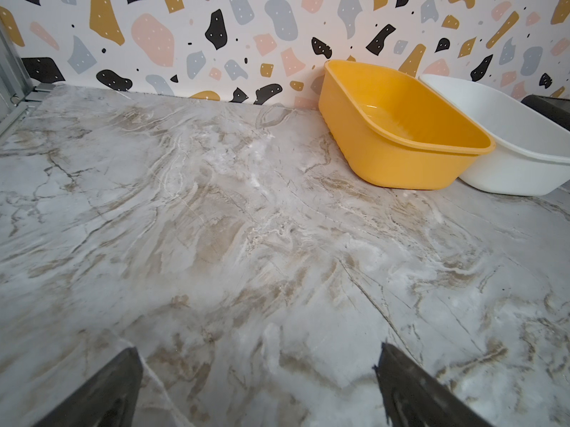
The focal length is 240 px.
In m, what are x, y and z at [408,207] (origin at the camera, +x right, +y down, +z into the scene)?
(0.138, -0.005, 0.291)

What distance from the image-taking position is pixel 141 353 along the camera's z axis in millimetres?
132

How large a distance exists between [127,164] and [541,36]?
0.723m

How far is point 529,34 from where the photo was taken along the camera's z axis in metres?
0.492

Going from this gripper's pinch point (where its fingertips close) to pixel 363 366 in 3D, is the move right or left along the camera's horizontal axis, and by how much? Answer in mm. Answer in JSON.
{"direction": "right", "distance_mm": 62}

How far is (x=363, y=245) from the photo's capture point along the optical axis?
0.773 feet

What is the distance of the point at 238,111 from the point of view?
0.360 meters

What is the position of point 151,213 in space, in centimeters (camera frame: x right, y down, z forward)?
(-11.9, 0.0, 20.2)

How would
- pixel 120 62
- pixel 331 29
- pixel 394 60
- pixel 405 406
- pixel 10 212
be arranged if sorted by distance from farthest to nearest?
pixel 394 60, pixel 331 29, pixel 120 62, pixel 10 212, pixel 405 406

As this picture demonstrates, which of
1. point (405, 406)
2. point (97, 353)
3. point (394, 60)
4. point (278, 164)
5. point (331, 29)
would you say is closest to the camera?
point (405, 406)

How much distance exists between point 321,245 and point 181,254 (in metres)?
0.121

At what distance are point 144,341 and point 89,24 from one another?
0.384m

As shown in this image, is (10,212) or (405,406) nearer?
(405,406)

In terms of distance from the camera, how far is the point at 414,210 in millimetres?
289

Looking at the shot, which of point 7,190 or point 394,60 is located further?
point 394,60

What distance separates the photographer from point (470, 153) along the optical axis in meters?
0.273

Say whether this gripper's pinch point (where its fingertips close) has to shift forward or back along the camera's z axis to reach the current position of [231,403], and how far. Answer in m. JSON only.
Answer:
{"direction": "forward", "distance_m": 0.036}

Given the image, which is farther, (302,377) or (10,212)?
(10,212)

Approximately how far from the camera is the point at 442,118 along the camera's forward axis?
14.05 inches

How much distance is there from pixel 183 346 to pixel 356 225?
18.5 centimetres

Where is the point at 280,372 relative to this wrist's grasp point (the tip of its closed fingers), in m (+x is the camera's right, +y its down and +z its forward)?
(0.007, 0.039, 0.053)

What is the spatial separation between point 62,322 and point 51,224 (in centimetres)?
8.3

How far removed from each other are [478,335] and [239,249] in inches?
7.73

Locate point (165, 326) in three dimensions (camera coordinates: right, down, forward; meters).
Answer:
(-0.078, 0.068, 0.146)

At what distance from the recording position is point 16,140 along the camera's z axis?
222mm

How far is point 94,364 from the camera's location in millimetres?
123

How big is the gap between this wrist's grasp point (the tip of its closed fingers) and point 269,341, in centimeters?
6.9
